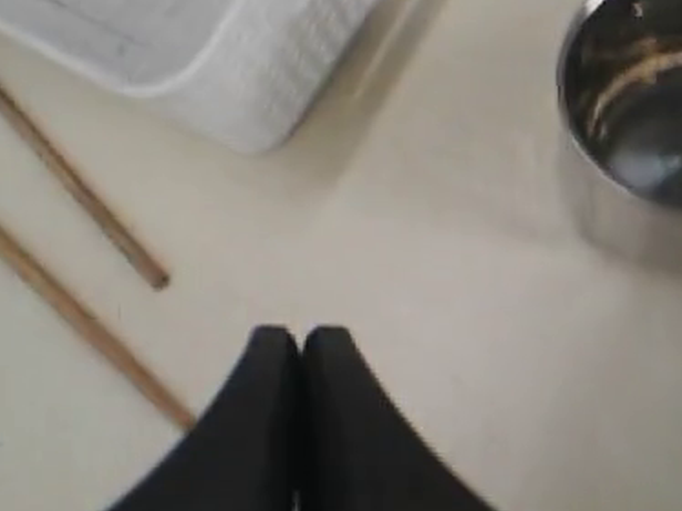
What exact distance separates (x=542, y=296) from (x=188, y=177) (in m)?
0.123

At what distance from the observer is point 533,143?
28.0cm

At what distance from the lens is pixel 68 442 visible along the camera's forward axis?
0.299 m

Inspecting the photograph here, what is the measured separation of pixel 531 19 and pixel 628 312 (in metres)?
0.096

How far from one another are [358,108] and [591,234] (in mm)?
83

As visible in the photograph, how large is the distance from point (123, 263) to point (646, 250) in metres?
0.167

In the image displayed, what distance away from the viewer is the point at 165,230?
306 mm

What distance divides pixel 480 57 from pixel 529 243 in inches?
2.45

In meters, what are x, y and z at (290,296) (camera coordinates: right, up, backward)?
(-0.016, -0.013, -0.291)

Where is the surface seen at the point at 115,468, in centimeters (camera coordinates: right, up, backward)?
(-7.3, -6.8, -29.4)

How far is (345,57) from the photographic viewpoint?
30.0cm

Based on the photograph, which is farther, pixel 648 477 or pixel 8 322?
pixel 8 322

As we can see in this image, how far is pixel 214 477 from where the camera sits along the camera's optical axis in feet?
0.263

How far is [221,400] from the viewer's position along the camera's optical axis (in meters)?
0.096

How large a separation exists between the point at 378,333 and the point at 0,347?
13.4 cm

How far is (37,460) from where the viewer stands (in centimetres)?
30.1

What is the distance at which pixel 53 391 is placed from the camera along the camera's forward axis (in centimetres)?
30.4

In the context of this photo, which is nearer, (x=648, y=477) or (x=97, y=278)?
(x=648, y=477)

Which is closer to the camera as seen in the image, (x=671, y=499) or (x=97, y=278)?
(x=671, y=499)

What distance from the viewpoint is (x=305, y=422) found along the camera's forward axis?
0.328ft

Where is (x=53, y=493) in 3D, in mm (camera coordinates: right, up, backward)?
(-94, -77, -298)
